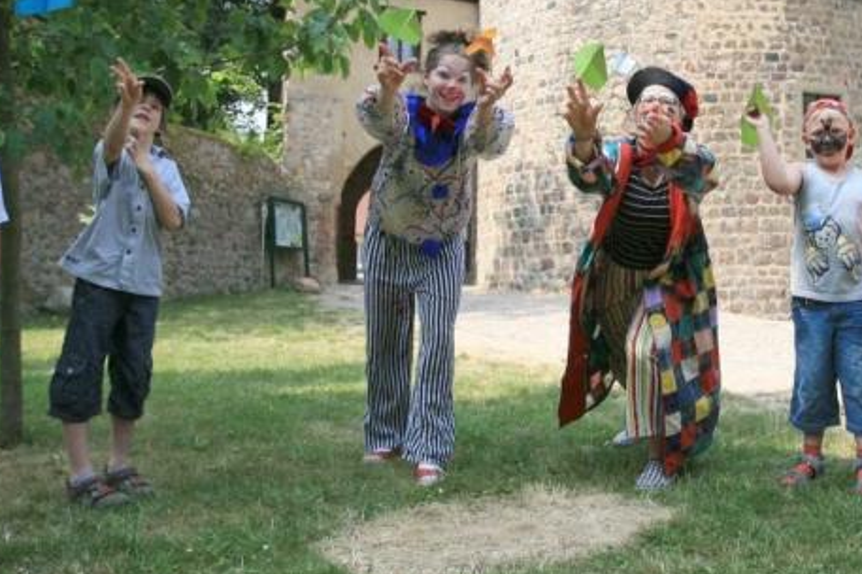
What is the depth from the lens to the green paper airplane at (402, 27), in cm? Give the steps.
Edges: (379, 25), (421, 25)
True size across the line of sight ≈ 18.9 cm
Size in the image = 421 - 379 = 42 px
Focal length ≈ 1030 px
Distance = focal length × true size / size in the image = 1030 × 18.9 / 42 = 463.5 cm
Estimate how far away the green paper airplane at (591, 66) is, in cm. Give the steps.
Edges: (588, 42), (595, 91)
True size across the line of sight ≈ 20.5 cm
Size in the image = √((595 - 588)² + (91 - 42)²) = 49 px
Distance = focal length × true size / size in the image = 1030 × 20.5 / 49 = 430.9 cm
